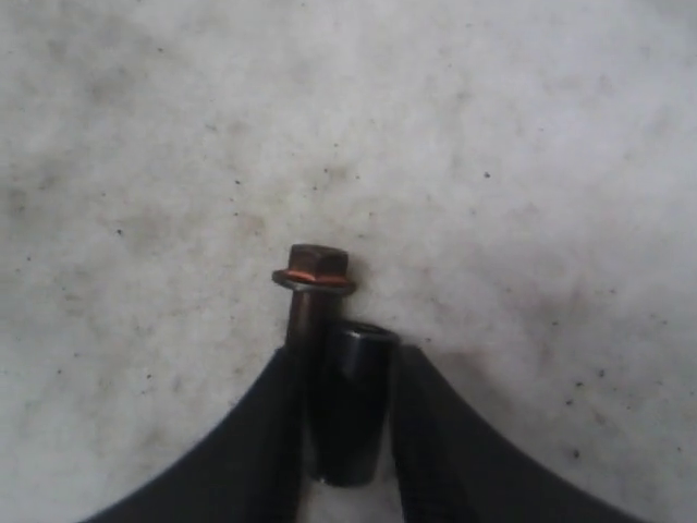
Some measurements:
Can you see whether the black sleeve @ (351, 418) or the point at (247, 234) is farther from the camera?
Answer: The point at (247, 234).
Can you see whether the point at (499, 146) or the point at (204, 501) is farther from the camera?
Answer: The point at (499, 146).
Can you see whether the point at (414, 498) or the point at (196, 301) is farther from the camera?
Answer: The point at (196, 301).
How far is the point at (414, 498) away from the black sleeve @ (351, 418) (mm)?
Answer: Around 24mm.
The point at (40, 31) — depth (mm)?
Answer: Around 144mm.
